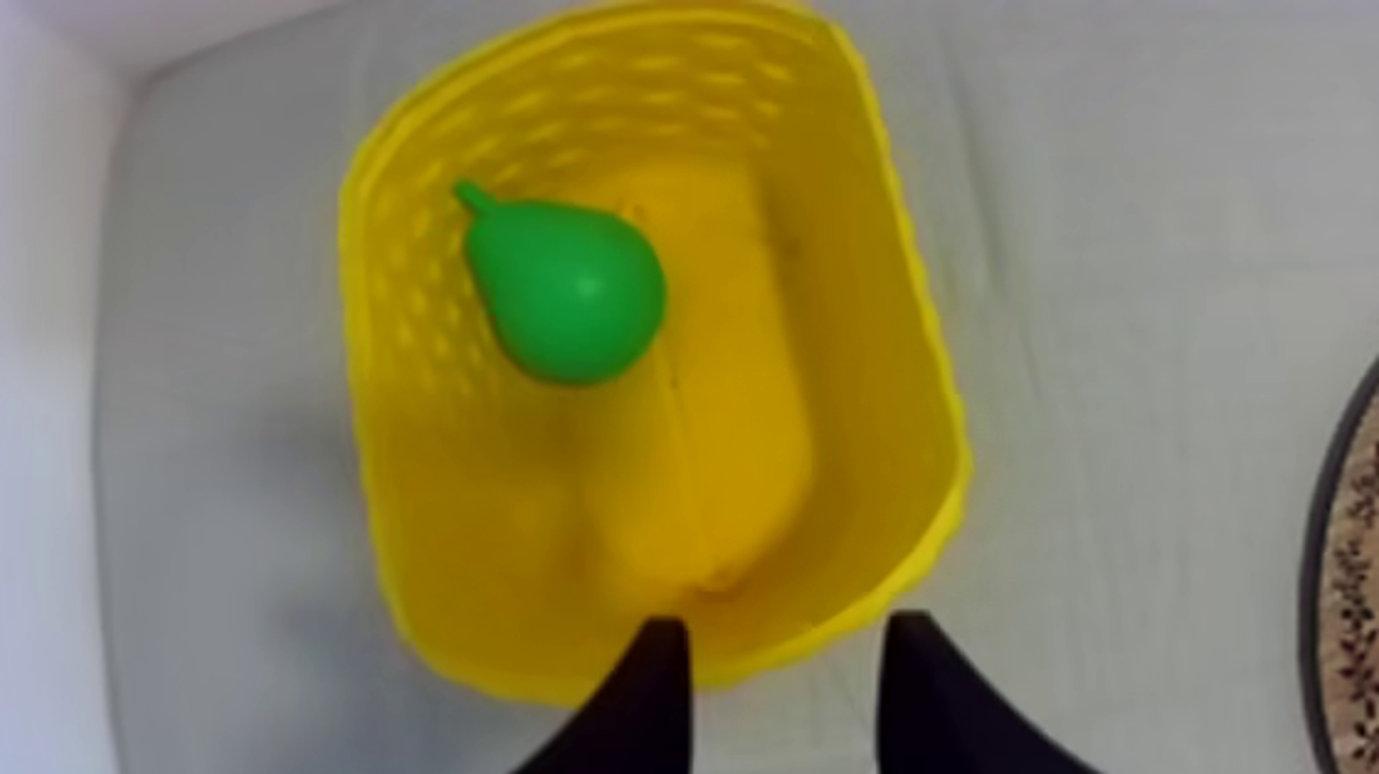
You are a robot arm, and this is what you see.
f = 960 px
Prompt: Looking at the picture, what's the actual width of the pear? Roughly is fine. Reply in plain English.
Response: 74 mm or so.

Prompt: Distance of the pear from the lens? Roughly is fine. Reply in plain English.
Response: 337 mm from the camera.

